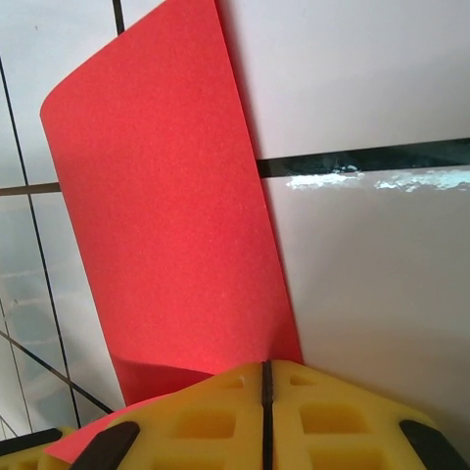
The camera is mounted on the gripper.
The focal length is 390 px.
Question: Give the up/down error between the gripper's forward axis and the red paper located at (144, 124), measured in the wrist camera view.
Options: up by 5 cm | down by 5 cm
Answer: up by 5 cm

Question: Figure out whether the red paper located at (144, 124) lies left or right of the hand.
Options: left | right
Answer: left

Question: Tell me the distance from the viewpoint to the red paper located at (144, 124).
Options: 20 cm | 11 cm
Answer: 11 cm

